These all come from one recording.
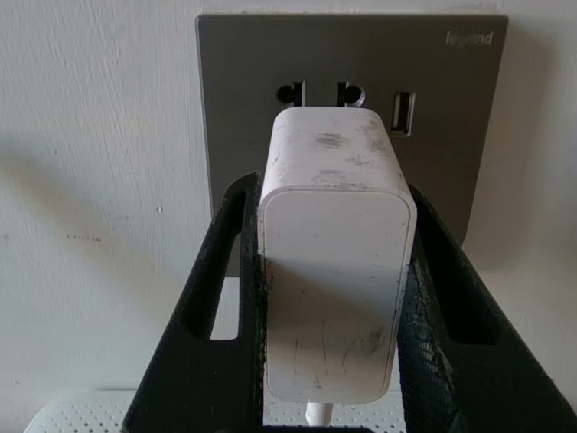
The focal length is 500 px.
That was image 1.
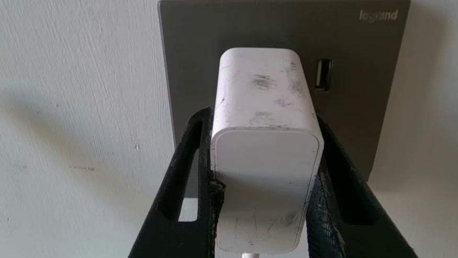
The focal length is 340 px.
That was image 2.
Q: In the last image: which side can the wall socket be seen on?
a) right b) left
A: a
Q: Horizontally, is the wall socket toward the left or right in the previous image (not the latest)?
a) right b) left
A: a
